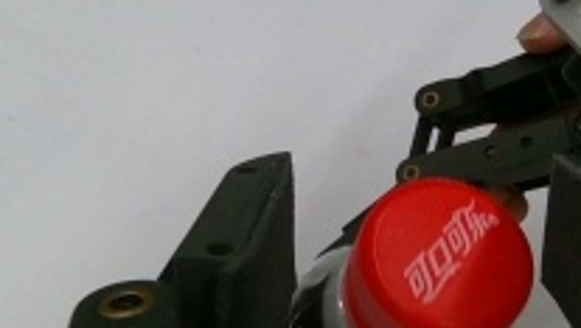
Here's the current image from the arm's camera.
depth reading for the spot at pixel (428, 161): 0.18 m
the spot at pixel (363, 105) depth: 0.35 m
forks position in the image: forks not found
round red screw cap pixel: (439, 276)
